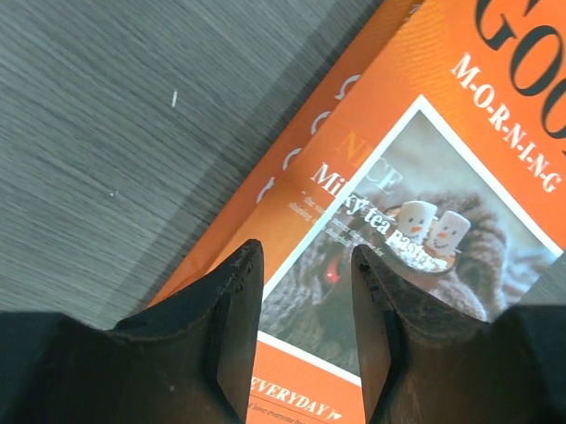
Query: does the gripper need to shift right to line up with the orange paperback near (484, 139)
Result: yes
Query: In the direction the gripper is pointing, how far off is the orange paperback near (484, 139)? (Unit: millimeters) Tell me briefly.
Result: 67 millimetres or so.
